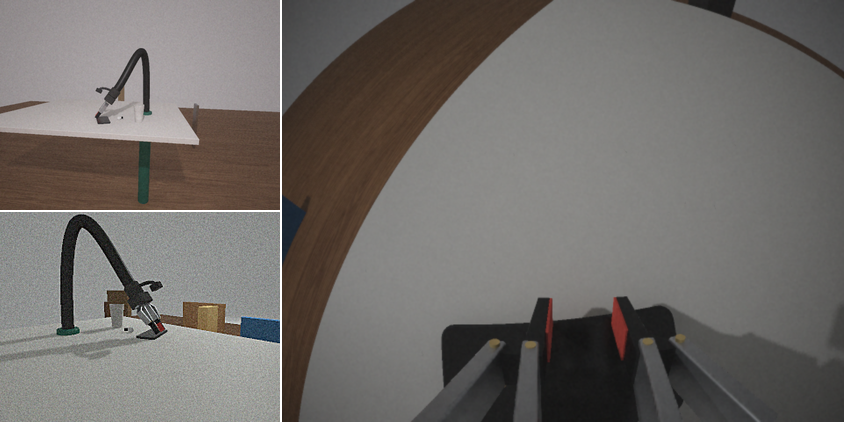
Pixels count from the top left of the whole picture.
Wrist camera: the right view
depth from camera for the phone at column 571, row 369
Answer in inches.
Around 5.4 in.
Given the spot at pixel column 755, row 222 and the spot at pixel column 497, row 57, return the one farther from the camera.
The spot at pixel column 497, row 57.
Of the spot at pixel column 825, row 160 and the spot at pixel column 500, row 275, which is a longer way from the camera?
The spot at pixel column 825, row 160.
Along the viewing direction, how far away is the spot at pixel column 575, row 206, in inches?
Around 7.8 in.
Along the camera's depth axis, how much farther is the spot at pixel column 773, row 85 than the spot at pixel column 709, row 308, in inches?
Around 5.0 in.
